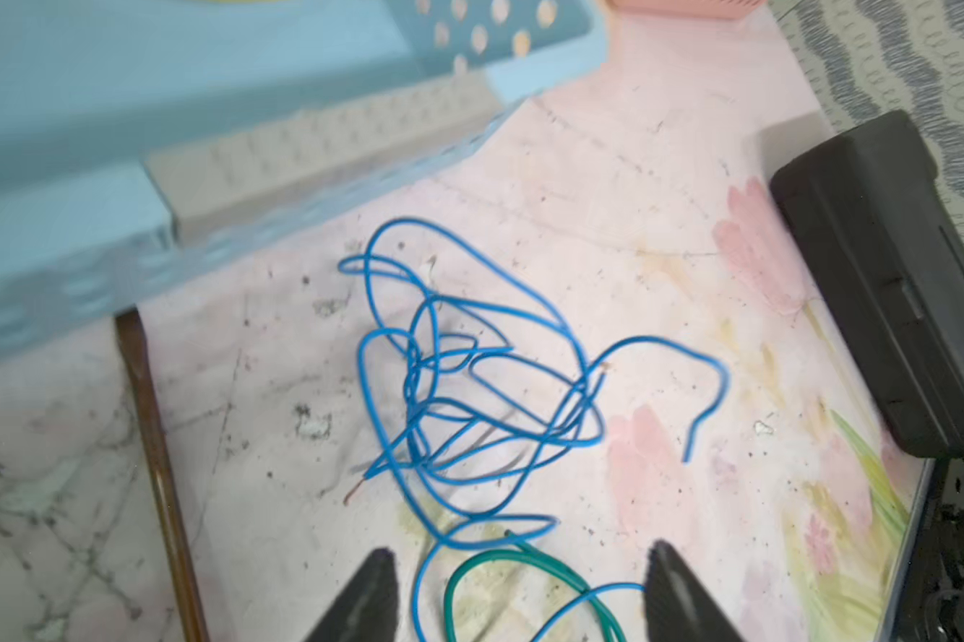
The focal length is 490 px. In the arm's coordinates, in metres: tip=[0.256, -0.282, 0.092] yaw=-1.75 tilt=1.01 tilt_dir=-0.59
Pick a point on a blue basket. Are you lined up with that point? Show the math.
Blue basket: pixel (13, 96)
Going straight down, the gripper lands at: (389, 559)
Error right in the image ~ -0.123 m
Error up in the image ~ 0.113 m
Image right, in the arm's axes = (cos(yaw), sin(yaw)) = (cos(-1.75), sin(-1.75)) = (-0.178, -0.984)
Image up, in the arm's axes = (-sin(yaw), cos(yaw)) = (0.984, -0.178)
Move = error right * image right + error up * image up = -0.123 * (-0.178, -0.984) + 0.113 * (0.984, -0.178) = (0.133, 0.101) m
Goal = tip + move = (0.256, -0.282) + (0.133, 0.101) = (0.389, -0.181) m
Distance to move = sqrt(0.133**2 + 0.101**2) = 0.167 m
Lined up (within 0.02 m)? 0.167 >= 0.02, so no
